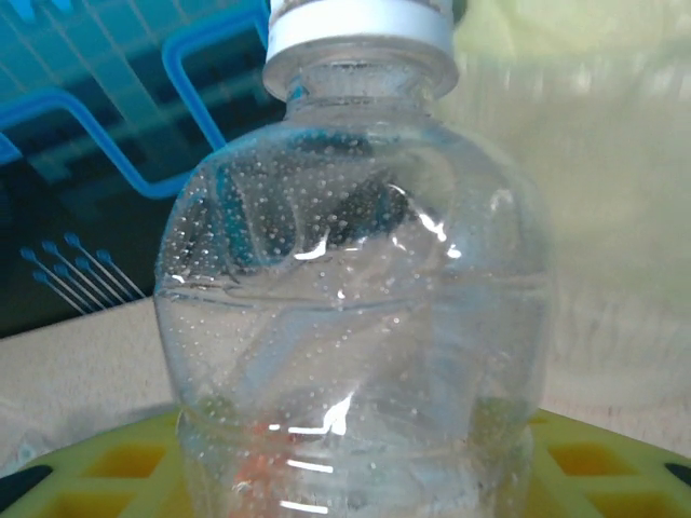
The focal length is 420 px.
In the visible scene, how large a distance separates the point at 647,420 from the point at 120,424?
0.523 metres

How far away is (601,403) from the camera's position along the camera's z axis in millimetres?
340

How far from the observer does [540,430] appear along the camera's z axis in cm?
7.4

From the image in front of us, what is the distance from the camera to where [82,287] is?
61.9 cm

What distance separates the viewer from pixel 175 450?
0.068 m

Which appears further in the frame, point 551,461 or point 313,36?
point 313,36

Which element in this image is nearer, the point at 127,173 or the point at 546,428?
the point at 546,428

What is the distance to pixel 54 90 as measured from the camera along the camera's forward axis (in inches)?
16.68

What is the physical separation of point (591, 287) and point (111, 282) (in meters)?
0.617

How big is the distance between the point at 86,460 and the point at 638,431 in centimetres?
37.9

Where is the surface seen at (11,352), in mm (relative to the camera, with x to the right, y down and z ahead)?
(-520, 138, 647)

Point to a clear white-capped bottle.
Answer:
[356, 324]

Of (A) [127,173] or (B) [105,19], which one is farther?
(A) [127,173]

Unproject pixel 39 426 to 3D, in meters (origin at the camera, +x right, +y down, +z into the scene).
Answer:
(-0.384, 0.204, 0.522)

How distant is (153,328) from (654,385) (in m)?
0.565

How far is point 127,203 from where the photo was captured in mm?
523

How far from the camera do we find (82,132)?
1.498 ft

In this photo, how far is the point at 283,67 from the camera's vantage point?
0.095 m
